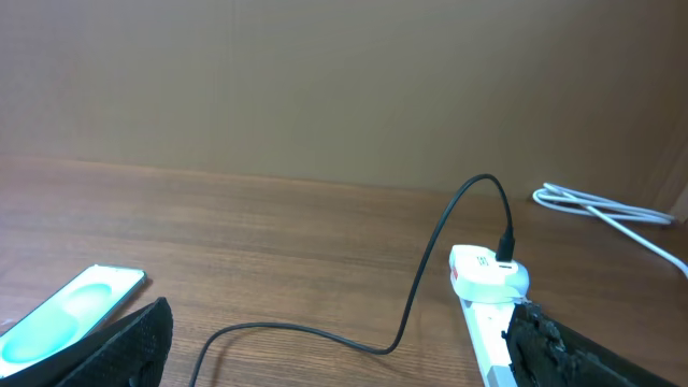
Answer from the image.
Which way should I jog the tool to line it up with the socket at (x=489, y=280), left or right?
right
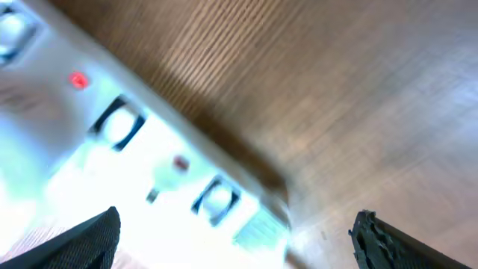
Which way should I jog the tool to line it up with the small red light at (x=77, y=79), left or right?
left
